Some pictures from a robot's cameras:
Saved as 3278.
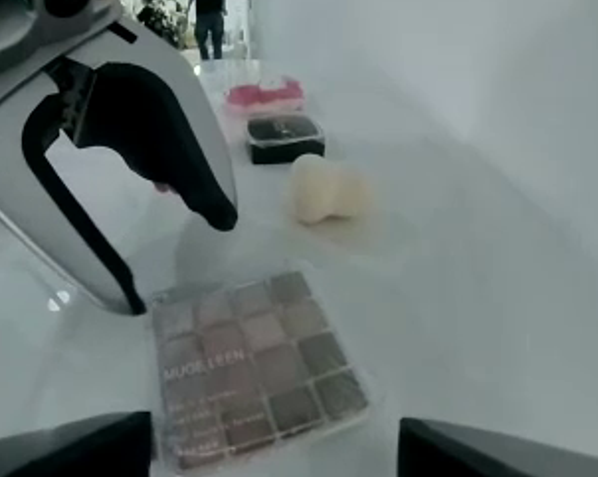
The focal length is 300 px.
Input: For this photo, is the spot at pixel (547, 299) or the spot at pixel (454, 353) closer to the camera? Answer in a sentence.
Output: In this photo, of the spot at pixel (547, 299) and the spot at pixel (454, 353), the one closer to the camera is the spot at pixel (454, 353).
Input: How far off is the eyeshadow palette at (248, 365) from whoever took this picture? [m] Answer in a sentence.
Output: The estimated depth of the eyeshadow palette at (248, 365) from the camera is 0.119 metres.
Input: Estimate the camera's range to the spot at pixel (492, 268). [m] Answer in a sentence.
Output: Relative to the camera, the spot at pixel (492, 268) sits at a depth of 0.162 metres.
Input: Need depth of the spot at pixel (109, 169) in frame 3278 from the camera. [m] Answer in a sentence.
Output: The estimated depth of the spot at pixel (109, 169) in frame 3278 from the camera is 0.247 metres.
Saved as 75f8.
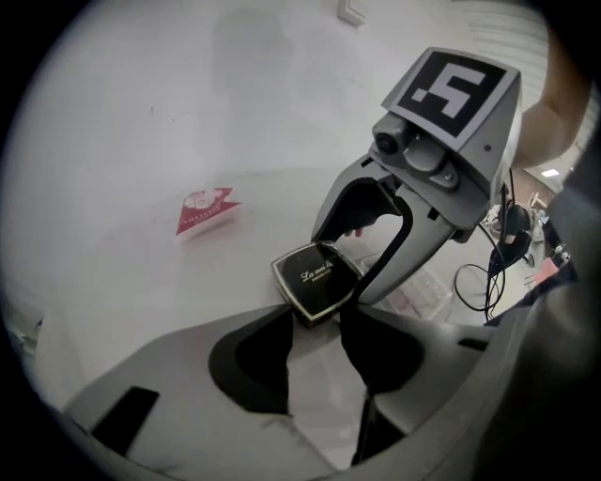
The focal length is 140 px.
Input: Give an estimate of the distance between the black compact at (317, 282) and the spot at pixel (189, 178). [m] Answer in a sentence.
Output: The black compact at (317, 282) and the spot at pixel (189, 178) sit about 0.397 metres from each other.
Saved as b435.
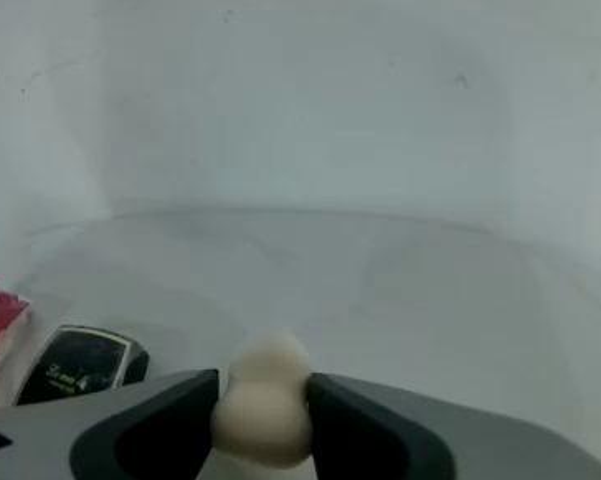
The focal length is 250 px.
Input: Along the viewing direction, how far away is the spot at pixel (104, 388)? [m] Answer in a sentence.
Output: The depth of the spot at pixel (104, 388) is 0.081 metres.
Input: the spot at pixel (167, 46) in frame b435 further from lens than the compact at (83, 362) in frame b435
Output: yes
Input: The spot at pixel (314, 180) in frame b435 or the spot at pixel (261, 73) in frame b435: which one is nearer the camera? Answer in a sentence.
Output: Checking the spot at pixel (314, 180) in frame b435 against the spot at pixel (261, 73) in frame b435, the one with less depth is the spot at pixel (261, 73) in frame b435.
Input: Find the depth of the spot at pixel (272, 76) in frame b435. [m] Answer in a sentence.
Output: In camera coordinates, the spot at pixel (272, 76) in frame b435 has a depth of 0.163 metres.
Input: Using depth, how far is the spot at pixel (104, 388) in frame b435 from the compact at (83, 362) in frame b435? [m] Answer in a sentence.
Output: The distance from the spot at pixel (104, 388) in frame b435 to the compact at (83, 362) in frame b435 is 0.023 metres.
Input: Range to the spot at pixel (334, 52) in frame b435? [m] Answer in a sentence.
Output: The camera is separated from the spot at pixel (334, 52) in frame b435 by 0.151 metres.
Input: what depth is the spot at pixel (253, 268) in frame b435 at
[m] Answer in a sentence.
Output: The estimated depth of the spot at pixel (253, 268) in frame b435 from the camera is 0.173 metres.
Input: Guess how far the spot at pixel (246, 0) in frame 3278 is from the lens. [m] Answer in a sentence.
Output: The spot at pixel (246, 0) in frame 3278 has a depth from the camera of 2.585 metres.
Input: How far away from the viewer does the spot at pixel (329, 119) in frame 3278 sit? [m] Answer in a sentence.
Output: The spot at pixel (329, 119) in frame 3278 appears at a camera distance of 0.318 metres.
